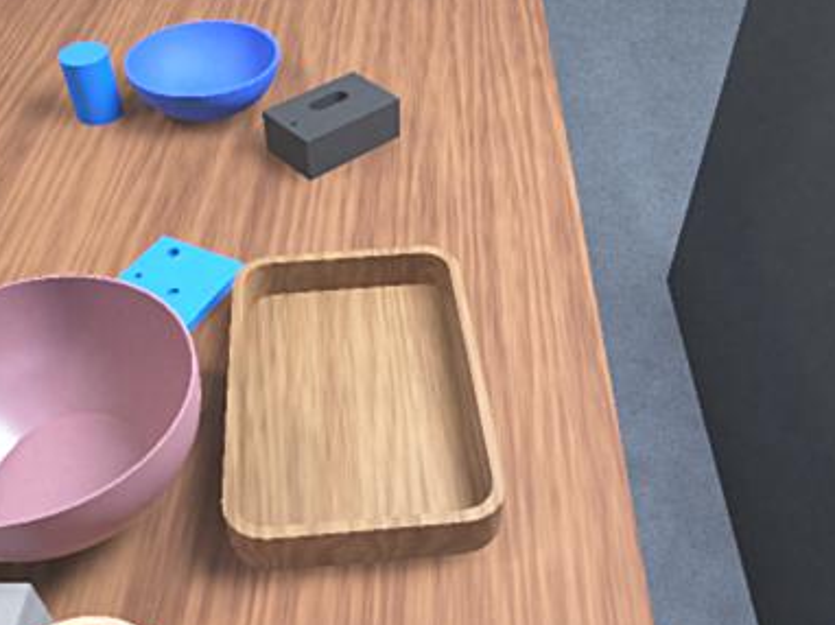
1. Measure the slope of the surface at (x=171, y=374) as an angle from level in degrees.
61°
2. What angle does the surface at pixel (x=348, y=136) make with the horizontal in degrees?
89°
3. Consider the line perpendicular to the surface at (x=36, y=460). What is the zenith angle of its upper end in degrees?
0°
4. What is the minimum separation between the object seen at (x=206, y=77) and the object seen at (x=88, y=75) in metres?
0.011 meters
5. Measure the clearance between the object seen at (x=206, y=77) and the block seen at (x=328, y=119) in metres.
0.030 meters
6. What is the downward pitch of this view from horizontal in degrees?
44°
